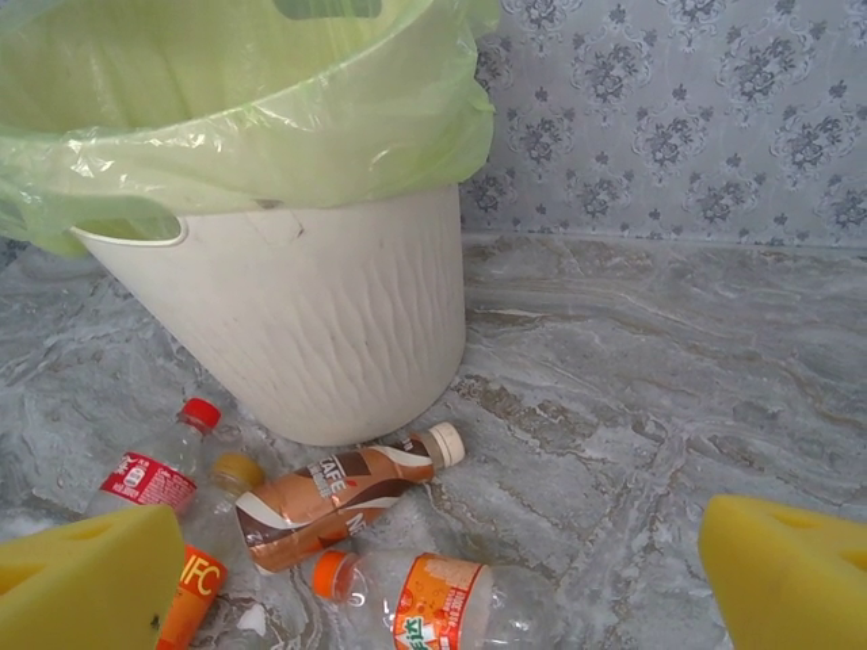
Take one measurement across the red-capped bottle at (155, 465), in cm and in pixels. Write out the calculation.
Physical size ≈ 5.8 cm
Opposite edges: (131, 447), (193, 493)
Size in pixels = √((193 - 131)² + (493 - 447)²) = 77 px
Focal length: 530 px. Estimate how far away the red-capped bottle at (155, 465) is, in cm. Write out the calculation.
Depth = focal length · physical size / size in pixels = 530 · 5.8 / 77 = 39.9 cm
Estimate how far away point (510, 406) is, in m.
0.441
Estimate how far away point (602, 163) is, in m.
0.513
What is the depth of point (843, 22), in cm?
38.1
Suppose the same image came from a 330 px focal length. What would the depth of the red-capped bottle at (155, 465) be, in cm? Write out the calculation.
Depth = focal length · physical size / size in pixels = 330 · 5.8 / 77 = 24.9 cm
